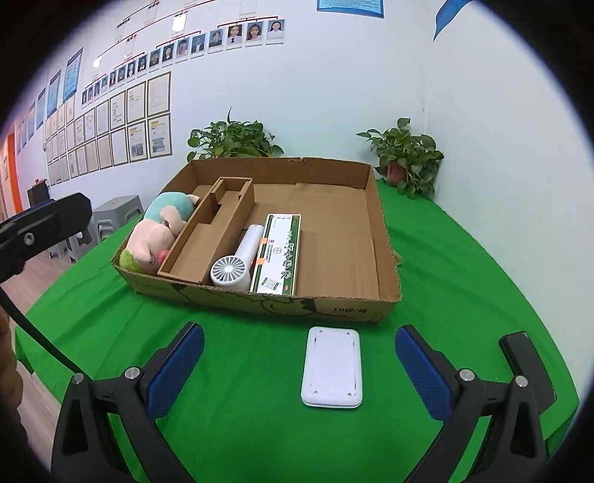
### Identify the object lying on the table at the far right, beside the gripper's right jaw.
It is a flat black object that looks like a smartphone.

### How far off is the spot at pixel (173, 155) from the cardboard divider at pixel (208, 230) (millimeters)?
About 1505 millimeters apart.

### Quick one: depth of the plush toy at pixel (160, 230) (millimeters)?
Around 327 millimeters.

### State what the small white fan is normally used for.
It is normally used to blow air to cool a person down.

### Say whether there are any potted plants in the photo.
Yes, there are leafy green potted plants behind the cardboard box.

